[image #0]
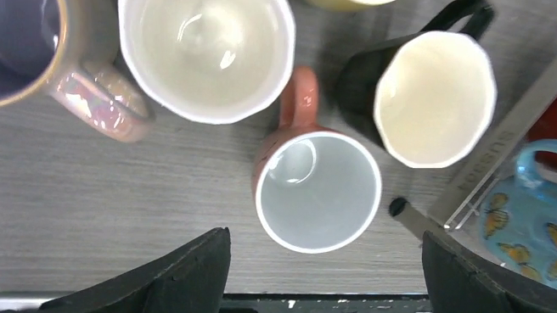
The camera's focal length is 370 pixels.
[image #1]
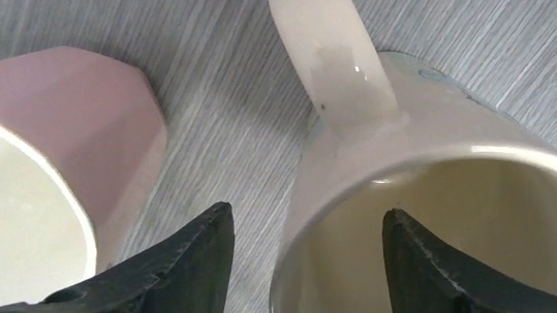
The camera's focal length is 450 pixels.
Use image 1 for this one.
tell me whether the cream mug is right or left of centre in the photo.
right
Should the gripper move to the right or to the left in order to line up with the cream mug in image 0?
left
